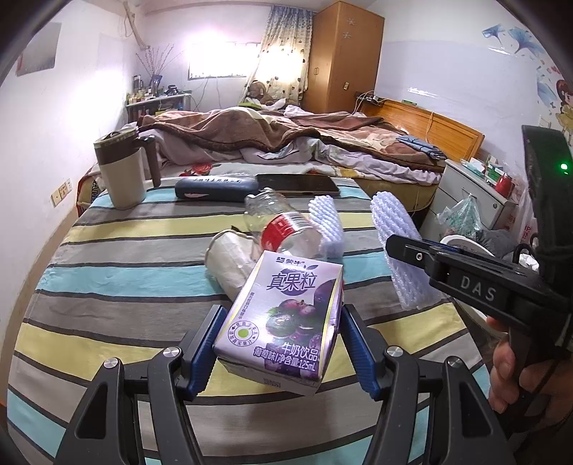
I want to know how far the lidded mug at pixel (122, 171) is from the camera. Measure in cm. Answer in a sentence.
The camera sees the lidded mug at pixel (122, 171) at a depth of 27.1 cm.
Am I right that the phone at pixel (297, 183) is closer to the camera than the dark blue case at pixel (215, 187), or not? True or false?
false
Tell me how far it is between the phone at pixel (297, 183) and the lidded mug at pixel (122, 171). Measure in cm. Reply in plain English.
Straight-line distance, the phone at pixel (297, 183) to the lidded mug at pixel (122, 171): 32.2 cm.
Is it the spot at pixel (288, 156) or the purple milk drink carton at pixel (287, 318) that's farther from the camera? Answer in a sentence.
Between the purple milk drink carton at pixel (287, 318) and the spot at pixel (288, 156), the one that lies farther from the camera is the spot at pixel (288, 156).
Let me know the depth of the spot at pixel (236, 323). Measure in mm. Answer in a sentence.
The camera sees the spot at pixel (236, 323) at a depth of 97 mm.
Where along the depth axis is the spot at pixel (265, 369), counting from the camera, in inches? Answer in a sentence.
In this image, the depth of the spot at pixel (265, 369) is roughly 3.3 in.
